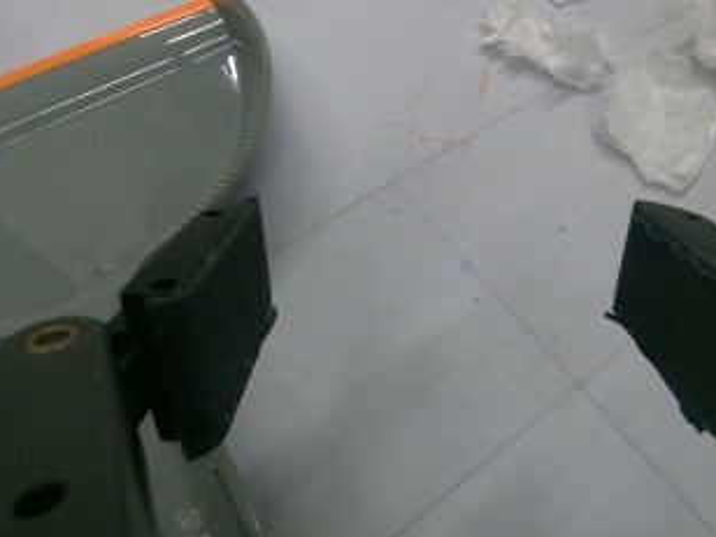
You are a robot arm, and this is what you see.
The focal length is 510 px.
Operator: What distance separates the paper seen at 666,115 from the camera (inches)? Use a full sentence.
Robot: The paper seen at 666,115 sits 7.5 inches from the camera.
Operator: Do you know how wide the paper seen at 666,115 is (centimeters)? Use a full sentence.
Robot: Side to side, the width of the paper seen at 666,115 is about 4.1 centimeters.
